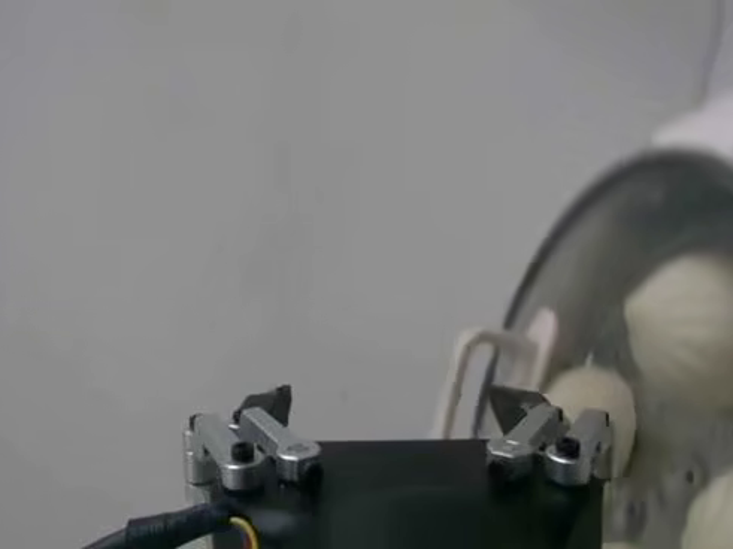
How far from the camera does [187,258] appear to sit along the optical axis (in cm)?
56.0

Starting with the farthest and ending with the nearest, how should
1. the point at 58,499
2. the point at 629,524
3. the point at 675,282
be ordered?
the point at 58,499 → the point at 629,524 → the point at 675,282

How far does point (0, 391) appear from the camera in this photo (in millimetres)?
548

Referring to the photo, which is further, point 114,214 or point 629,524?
point 114,214

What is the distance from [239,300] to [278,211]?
11.2 cm

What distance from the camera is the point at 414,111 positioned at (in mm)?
573

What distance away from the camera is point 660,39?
59.1 cm

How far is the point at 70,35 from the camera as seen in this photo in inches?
22.26

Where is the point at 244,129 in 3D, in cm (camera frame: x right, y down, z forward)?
(-14.2, -16.8, 56.9)

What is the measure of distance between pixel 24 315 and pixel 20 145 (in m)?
0.20

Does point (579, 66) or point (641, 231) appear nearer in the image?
point (641, 231)

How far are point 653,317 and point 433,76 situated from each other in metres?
0.42

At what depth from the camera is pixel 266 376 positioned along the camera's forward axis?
557 millimetres

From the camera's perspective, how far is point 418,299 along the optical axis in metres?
0.57

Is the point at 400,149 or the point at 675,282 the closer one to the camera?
the point at 675,282

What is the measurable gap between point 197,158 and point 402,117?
0.24 m

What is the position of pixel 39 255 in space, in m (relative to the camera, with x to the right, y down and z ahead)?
(-0.375, -0.021, 0.556)

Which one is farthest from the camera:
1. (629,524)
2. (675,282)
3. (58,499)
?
(58,499)

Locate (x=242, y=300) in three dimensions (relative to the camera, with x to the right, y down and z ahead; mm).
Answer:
(-142, 30, 560)

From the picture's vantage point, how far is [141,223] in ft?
1.84

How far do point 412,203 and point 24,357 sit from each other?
18.78 inches

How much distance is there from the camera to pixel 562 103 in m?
0.58

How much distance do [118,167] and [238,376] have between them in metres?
0.28
